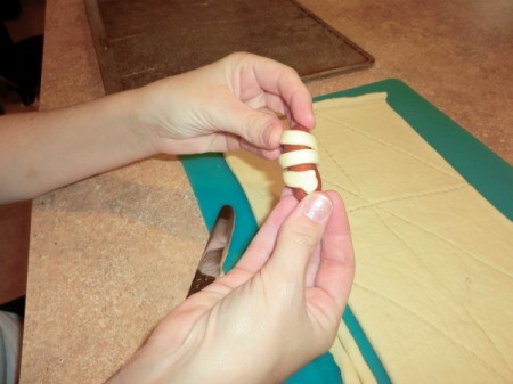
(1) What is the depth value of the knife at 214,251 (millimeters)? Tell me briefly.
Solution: The knife at 214,251 appears at a camera distance of 445 mm.
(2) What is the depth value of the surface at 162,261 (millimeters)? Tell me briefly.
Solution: The surface at 162,261 appears at a camera distance of 452 mm.
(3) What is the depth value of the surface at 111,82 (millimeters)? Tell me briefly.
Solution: The surface at 111,82 appears at a camera distance of 598 mm.
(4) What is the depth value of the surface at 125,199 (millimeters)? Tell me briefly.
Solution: The surface at 125,199 appears at a camera distance of 502 mm.
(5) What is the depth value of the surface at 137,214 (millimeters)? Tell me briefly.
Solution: The surface at 137,214 appears at a camera distance of 489 mm.
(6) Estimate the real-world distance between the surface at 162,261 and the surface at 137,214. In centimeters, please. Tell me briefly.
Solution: Taking depth into account, the surface at 162,261 and the surface at 137,214 are 6.2 cm apart.
